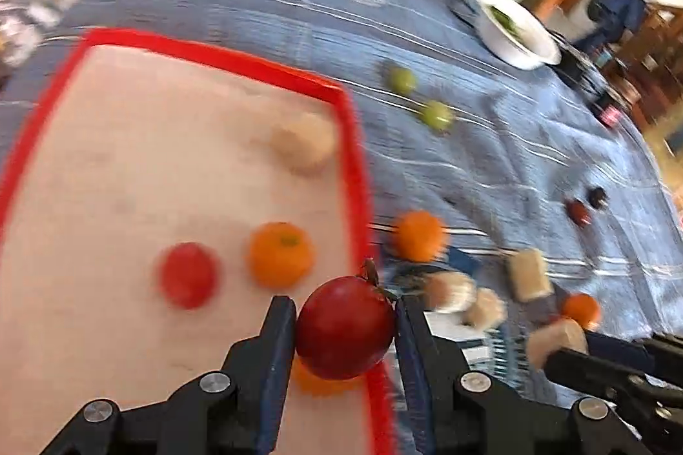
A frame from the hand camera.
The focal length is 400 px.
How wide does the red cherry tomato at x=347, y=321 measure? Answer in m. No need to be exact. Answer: About 0.03 m across.
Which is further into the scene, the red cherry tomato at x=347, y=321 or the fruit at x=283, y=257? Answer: The fruit sits farther back.
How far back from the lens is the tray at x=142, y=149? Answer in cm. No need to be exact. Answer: 22 cm from the camera.
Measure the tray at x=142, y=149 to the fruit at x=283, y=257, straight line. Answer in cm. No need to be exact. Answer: About 12 cm, straight-line.
